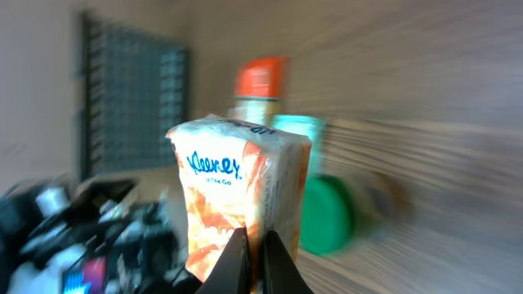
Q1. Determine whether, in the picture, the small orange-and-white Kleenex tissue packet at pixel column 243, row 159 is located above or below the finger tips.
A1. Above.

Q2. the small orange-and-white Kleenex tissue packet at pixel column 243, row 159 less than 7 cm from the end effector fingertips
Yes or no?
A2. Yes.

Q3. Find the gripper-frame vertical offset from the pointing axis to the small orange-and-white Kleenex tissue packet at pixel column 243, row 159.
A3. 3.1 cm up.

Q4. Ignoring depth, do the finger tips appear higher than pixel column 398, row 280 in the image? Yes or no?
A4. Yes.

